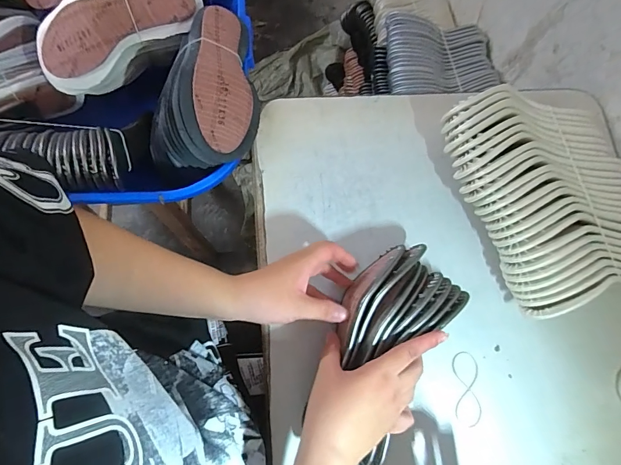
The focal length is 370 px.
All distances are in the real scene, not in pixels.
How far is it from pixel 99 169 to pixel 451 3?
93.4cm

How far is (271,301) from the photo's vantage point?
36.3 cm

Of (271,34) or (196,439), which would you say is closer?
(196,439)

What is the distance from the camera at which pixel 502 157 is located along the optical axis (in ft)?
1.424

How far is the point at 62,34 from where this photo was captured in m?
0.492

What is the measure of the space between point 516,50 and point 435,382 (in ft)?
2.108

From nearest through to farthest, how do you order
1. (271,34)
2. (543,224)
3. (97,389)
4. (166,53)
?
(97,389) → (543,224) → (166,53) → (271,34)

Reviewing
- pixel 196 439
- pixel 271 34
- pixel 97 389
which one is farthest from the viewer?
pixel 271 34

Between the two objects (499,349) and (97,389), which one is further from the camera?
(499,349)

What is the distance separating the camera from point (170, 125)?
49.3 centimetres

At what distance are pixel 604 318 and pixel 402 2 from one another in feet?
2.531

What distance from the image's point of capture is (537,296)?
417 mm

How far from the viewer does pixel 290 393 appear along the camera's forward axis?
1.405 feet

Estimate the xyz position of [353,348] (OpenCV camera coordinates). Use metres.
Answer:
(0.044, 0.118, 0.375)

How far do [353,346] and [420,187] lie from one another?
0.792 ft

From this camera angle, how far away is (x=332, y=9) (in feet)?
4.819

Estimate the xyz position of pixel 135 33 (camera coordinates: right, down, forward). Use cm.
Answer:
(-24.7, -28.0, 51.7)

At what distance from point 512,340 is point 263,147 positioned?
40.2cm

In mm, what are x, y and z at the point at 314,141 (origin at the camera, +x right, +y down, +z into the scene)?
(5, -125, 503)

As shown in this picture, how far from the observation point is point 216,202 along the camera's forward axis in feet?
4.205

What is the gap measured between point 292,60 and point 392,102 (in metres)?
1.002

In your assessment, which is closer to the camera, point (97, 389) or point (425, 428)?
point (97, 389)

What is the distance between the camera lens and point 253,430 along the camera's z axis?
0.373m
